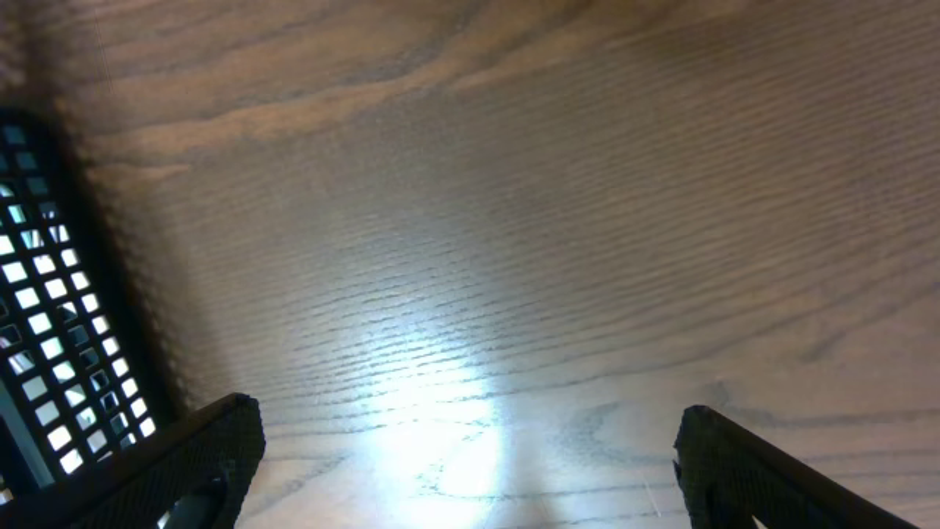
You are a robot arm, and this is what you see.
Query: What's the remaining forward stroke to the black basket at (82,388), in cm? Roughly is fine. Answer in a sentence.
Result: The axial distance from the jaws to the black basket at (82,388) is 10 cm.
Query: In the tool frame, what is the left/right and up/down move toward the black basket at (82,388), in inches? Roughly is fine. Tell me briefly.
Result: Move 7 in to the left and 3 in down.
